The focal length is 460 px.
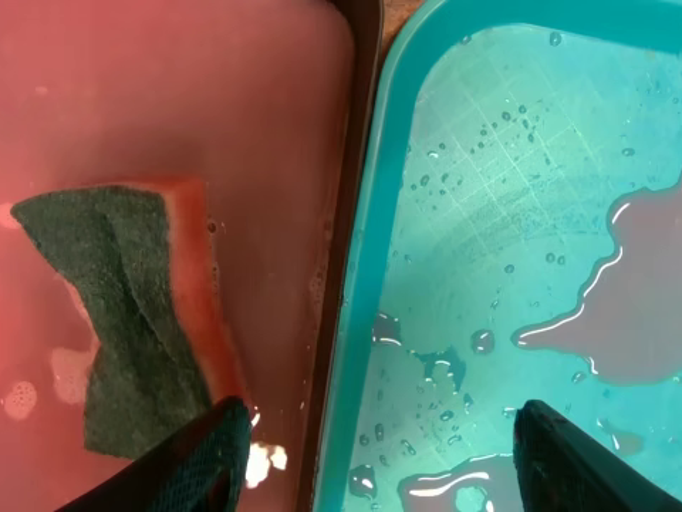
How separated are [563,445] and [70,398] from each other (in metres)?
0.187

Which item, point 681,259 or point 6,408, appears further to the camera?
point 6,408

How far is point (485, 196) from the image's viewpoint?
0.543 ft

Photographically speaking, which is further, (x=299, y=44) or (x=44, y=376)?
(x=44, y=376)

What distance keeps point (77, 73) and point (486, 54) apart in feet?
0.464

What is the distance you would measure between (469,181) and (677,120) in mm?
79

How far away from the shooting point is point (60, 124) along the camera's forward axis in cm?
17.0

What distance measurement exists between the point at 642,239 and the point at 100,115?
0.203 metres

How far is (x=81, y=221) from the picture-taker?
0.485 ft

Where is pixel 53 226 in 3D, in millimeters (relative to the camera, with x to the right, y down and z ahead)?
(-88, -9, 150)

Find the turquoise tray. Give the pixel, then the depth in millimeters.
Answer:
(498,169), 163 millimeters

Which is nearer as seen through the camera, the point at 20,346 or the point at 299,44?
the point at 299,44

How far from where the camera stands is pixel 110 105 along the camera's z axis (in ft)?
0.551

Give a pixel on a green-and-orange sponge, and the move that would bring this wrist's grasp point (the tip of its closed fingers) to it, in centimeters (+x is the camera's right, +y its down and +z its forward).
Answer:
(141, 320), offset (-7.1, -1.3, 5.9)

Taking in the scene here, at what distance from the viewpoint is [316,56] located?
16.0 centimetres

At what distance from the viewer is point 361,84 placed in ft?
0.525

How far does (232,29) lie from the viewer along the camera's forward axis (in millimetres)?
160

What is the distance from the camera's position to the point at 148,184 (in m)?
0.153

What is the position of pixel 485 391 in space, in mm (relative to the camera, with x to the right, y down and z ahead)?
(58, 54, 179)
